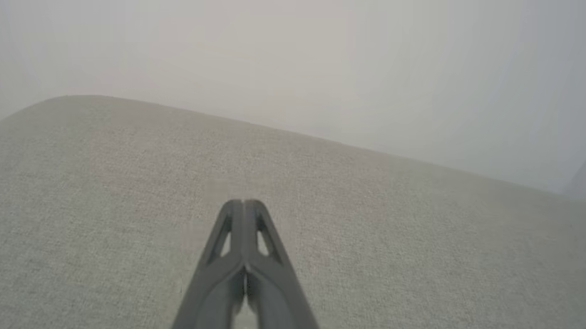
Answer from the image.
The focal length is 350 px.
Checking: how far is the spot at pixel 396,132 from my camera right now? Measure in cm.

75.7 centimetres

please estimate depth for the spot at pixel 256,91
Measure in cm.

69.5 centimetres

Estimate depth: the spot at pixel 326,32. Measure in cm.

64.6 centimetres

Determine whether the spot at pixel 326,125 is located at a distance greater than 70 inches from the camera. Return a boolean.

False

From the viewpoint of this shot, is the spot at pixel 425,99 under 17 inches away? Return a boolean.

False

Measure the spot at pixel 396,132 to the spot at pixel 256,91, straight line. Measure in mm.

303 millimetres

